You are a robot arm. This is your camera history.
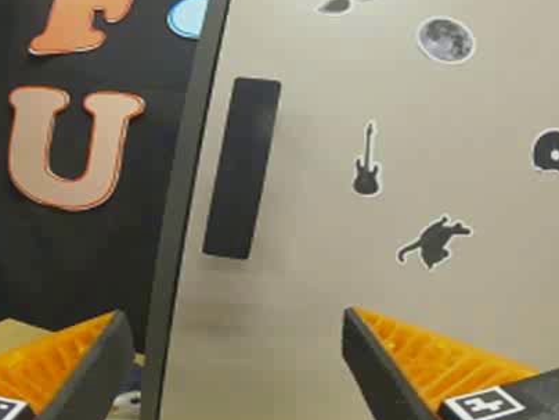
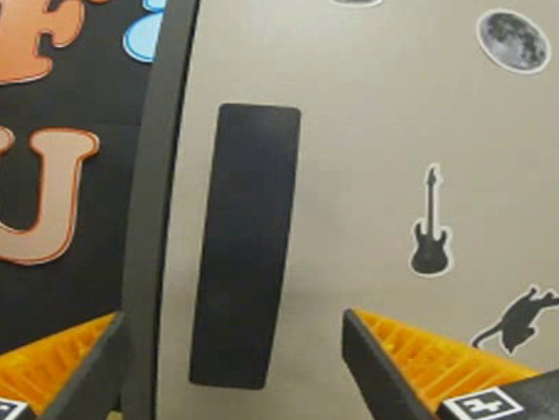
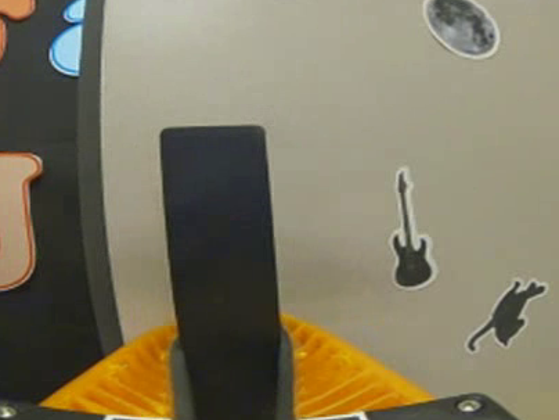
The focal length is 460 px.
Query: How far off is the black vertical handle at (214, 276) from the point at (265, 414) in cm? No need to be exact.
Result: The distance is about 6 cm.
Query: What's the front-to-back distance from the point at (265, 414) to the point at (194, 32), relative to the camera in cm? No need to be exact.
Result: Approximately 4 cm.
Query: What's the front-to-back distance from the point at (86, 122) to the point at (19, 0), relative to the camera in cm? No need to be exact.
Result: Depth difference is 47 cm.
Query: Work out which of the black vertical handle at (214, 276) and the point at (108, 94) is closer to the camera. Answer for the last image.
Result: Looks like the black vertical handle at (214, 276).
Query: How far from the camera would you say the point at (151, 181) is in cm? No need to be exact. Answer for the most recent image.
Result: Maybe 16 cm.
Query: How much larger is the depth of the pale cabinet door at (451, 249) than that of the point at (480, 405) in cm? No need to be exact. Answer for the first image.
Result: Depth difference is 24 cm.
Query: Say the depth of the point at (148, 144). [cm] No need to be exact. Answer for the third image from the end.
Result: Around 86 cm.
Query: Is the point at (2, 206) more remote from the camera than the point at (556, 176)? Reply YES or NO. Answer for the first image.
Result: YES
